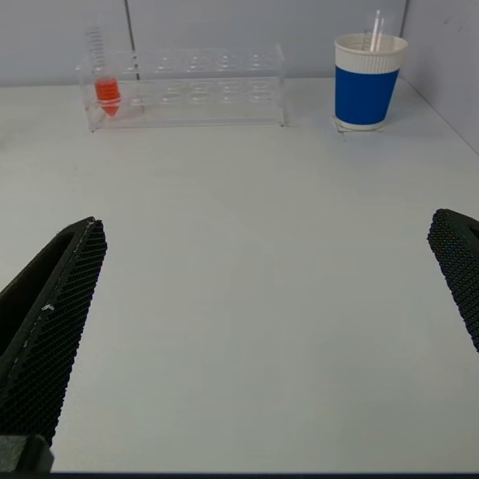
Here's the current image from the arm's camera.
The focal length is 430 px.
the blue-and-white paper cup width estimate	63 mm
